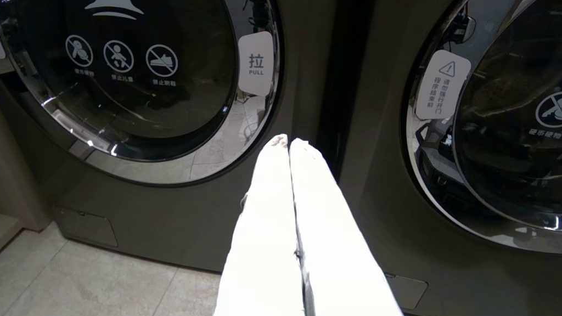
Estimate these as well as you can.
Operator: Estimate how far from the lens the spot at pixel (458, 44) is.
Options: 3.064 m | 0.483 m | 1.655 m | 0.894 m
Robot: 0.483 m
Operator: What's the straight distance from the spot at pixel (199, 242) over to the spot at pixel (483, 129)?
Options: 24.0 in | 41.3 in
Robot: 24.0 in
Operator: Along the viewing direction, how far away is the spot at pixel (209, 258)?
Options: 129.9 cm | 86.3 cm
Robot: 86.3 cm
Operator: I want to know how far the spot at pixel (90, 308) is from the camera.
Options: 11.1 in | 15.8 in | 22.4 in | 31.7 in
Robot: 31.7 in
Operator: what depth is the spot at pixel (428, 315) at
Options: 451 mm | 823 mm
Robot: 823 mm
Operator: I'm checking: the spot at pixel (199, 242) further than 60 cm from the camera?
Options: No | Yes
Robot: Yes
